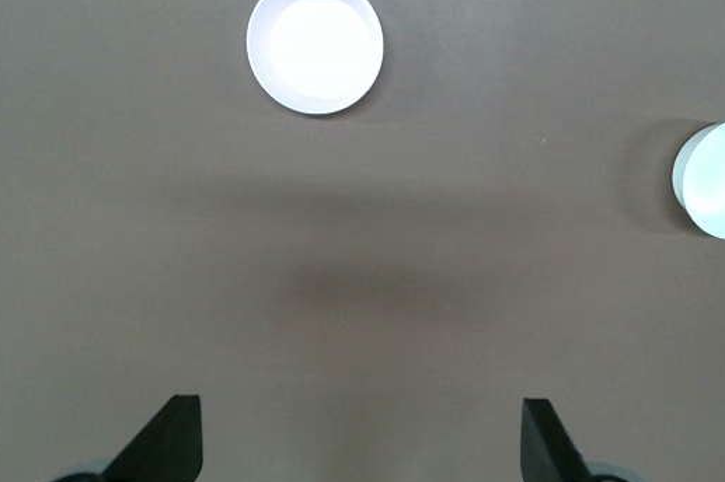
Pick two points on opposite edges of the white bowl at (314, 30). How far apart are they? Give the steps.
True size: about 12.3 cm
Opposite edges: (247, 44), (382, 44)
Size in the image = 382 - 247 = 135 px
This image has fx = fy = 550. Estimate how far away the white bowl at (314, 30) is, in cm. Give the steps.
Depth = focal length * true size / size in the image = 550 * 12.3 / 135 = 50.1 cm
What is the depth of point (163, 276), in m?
0.559
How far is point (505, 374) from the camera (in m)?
0.590
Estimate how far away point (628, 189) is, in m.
0.547
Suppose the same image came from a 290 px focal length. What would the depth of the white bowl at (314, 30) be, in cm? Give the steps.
Depth = focal length * true size / size in the image = 290 * 12.3 / 135 = 26.4 cm
